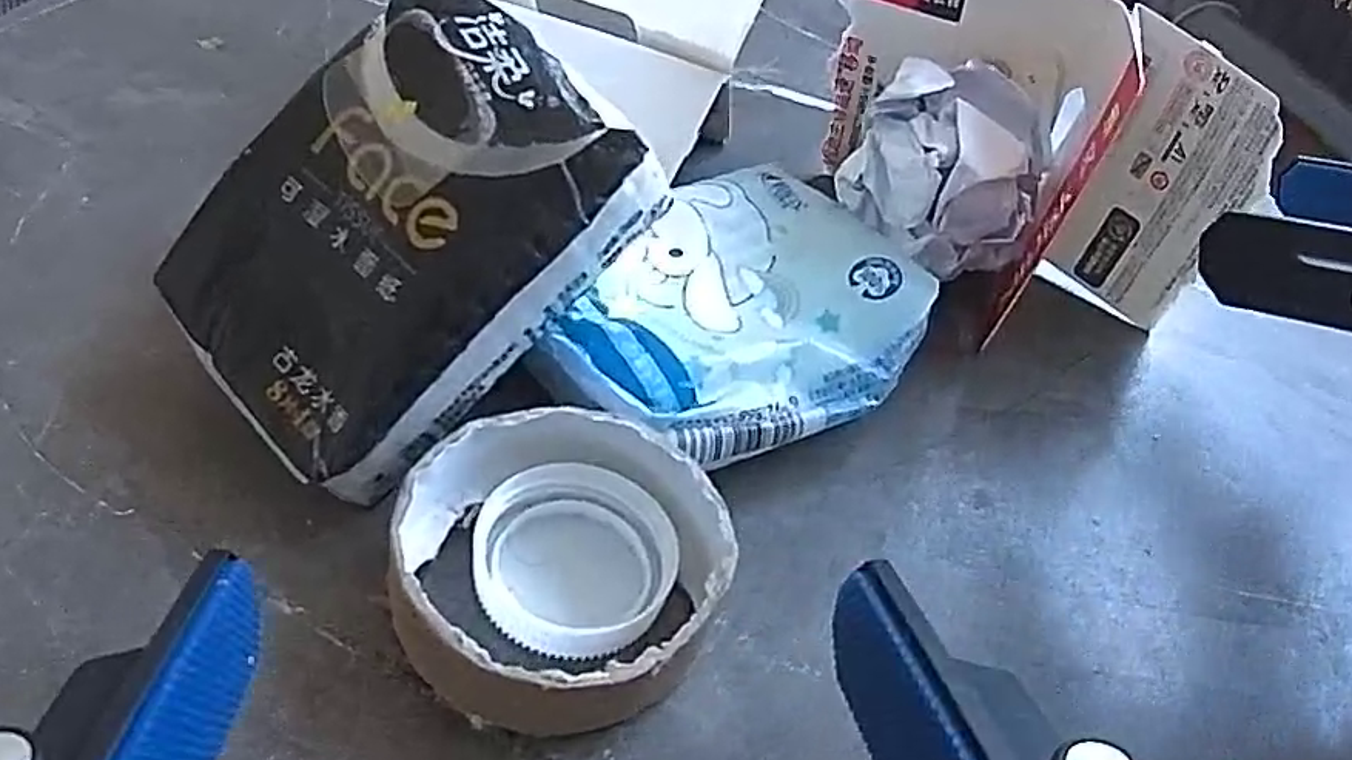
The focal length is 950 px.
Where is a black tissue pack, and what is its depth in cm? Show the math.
Location: (395, 225)
Edges: (236, 411), (558, 60)
Apparent size = √((558 − 236)² + (411 − 60)²) = 476 px
Real size ≈ 7.5 cm
Depth = focal length × real size ÷ apparent size = 950 × 7.5 ÷ 476 = 15.0 cm
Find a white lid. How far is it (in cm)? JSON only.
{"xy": [572, 555], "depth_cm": 14.8}
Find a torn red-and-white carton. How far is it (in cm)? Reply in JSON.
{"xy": [1152, 193], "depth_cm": 19.3}
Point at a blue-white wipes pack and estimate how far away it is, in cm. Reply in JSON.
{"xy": [737, 302], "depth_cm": 17.9}
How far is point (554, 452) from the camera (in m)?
0.151
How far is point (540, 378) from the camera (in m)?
0.167
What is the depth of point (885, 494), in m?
0.166
